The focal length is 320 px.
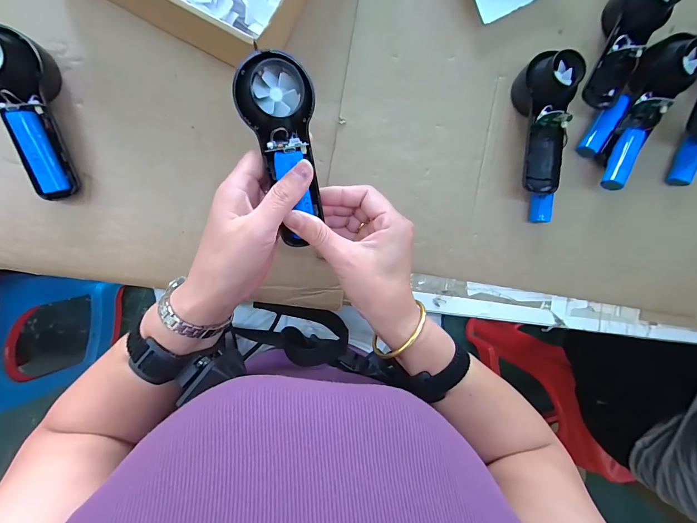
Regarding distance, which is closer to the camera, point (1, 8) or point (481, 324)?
point (1, 8)

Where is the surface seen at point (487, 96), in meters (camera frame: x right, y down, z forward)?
(0.163, -0.193, 0.375)

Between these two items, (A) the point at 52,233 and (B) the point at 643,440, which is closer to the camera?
(A) the point at 52,233

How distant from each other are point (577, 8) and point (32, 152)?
606mm

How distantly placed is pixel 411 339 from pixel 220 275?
0.535 ft

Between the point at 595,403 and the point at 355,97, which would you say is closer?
the point at 355,97

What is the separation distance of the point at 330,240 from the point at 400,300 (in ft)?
0.247

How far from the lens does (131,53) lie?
0.331m

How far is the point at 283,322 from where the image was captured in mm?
413

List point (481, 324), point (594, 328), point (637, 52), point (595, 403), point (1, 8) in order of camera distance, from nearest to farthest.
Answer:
point (1, 8) < point (637, 52) < point (594, 328) < point (595, 403) < point (481, 324)

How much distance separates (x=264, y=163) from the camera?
263 mm

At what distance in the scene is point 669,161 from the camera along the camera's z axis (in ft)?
1.326

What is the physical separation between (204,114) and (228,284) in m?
0.211

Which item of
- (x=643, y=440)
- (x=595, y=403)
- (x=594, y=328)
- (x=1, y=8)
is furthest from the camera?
(x=595, y=403)

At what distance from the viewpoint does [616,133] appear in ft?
1.228

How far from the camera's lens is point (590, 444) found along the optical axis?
2.477 ft

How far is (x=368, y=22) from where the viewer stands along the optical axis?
1.154 ft

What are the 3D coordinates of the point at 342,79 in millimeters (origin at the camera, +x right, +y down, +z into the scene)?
(-6, -200, 353)

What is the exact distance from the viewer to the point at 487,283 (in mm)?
395

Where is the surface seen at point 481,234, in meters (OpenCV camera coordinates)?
(0.160, -0.032, 0.386)

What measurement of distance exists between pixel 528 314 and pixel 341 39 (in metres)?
0.390

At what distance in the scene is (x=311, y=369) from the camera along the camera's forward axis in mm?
343

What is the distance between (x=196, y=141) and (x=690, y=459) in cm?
87.1
